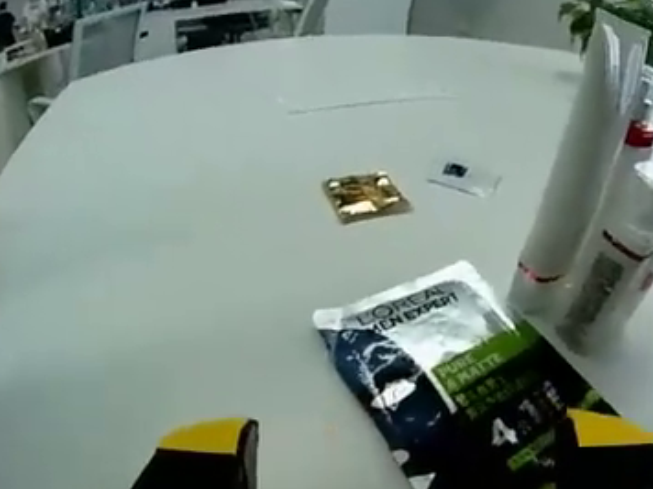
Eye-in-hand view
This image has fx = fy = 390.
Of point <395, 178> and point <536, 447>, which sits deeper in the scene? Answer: Point <395, 178>.
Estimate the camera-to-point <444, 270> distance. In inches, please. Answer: 10.2 inches.
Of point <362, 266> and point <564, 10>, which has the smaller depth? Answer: Point <362, 266>.
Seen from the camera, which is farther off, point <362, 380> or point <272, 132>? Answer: Point <272, 132>.
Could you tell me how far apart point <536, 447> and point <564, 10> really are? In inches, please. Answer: 42.0 inches.
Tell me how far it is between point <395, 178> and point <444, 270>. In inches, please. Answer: 5.2 inches.
